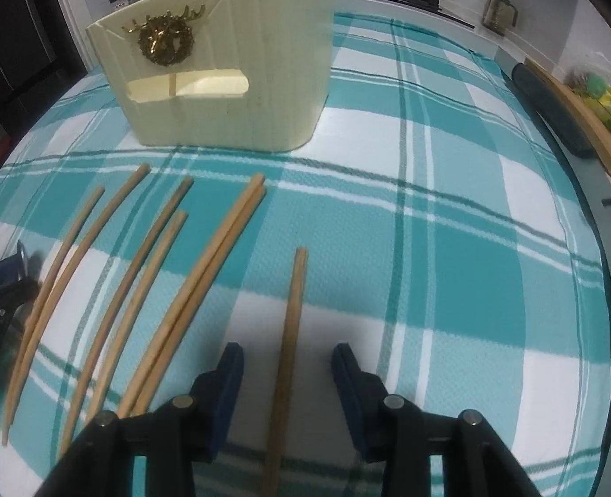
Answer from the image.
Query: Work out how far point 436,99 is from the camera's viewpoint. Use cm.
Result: 24 cm
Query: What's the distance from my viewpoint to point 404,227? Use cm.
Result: 16 cm
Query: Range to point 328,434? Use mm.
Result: 102 mm
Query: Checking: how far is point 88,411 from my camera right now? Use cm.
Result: 9 cm
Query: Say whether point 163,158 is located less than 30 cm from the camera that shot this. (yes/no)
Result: yes
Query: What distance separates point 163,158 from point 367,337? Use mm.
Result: 191 mm
